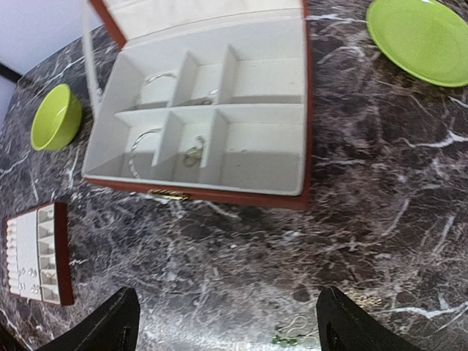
| TCP centering move for the lime-green plate at pixel (420,34) (millimeters; positive means right and down) | (230, -152) |
| required lateral move for the lime bowl at pixel (59,102) | left |
| Own-frame vertical TCP shift toward the lime bowl at pixel (59,102) | up |
